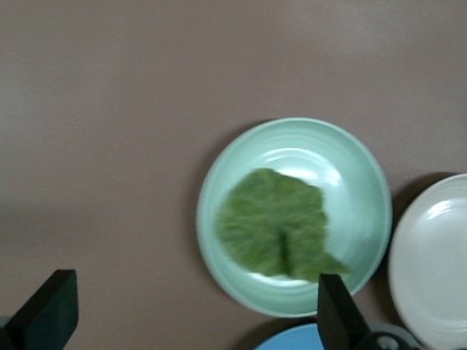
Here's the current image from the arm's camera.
The width of the green lettuce is 4.3 inches.
The range from the camera to the green lettuce is 16.6 inches.
